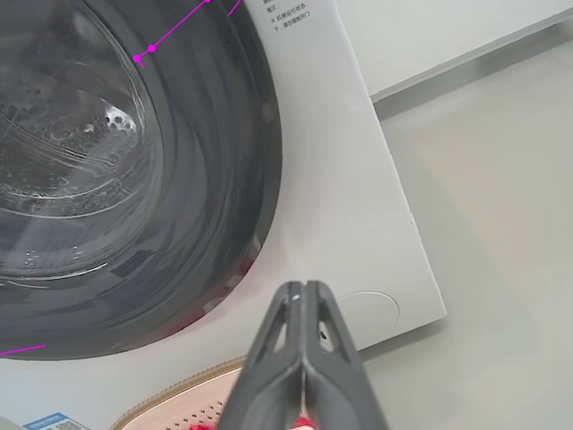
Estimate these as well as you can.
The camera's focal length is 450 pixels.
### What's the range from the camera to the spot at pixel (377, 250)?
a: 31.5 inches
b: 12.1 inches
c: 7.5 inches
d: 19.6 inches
d

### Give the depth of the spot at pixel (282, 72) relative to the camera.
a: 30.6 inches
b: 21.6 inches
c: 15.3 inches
c

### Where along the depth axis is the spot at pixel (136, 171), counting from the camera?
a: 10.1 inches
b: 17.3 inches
b

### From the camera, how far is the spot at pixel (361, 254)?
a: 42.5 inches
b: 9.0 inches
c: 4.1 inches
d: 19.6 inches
d

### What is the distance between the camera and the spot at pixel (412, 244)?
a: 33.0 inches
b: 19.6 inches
b

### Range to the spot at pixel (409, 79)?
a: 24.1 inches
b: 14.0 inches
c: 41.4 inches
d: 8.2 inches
c

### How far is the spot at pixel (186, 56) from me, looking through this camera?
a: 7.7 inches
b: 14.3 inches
b

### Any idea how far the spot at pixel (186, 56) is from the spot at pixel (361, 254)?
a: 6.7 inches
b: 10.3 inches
b

